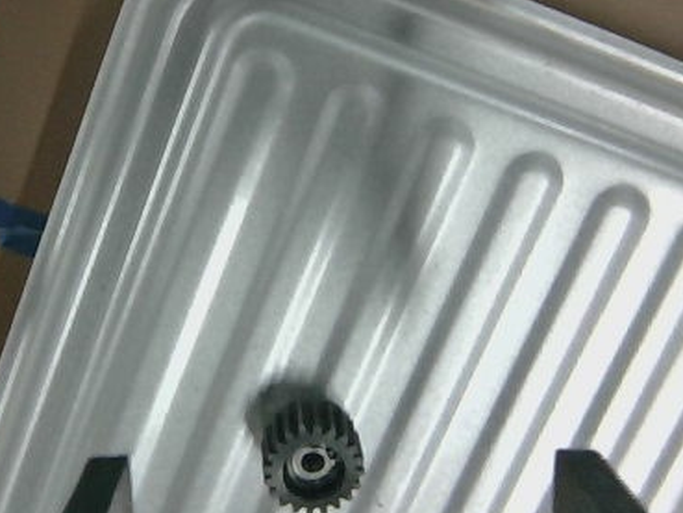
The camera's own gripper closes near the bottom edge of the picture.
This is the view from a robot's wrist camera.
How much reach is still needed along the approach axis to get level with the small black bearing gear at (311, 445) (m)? 0.019 meters.
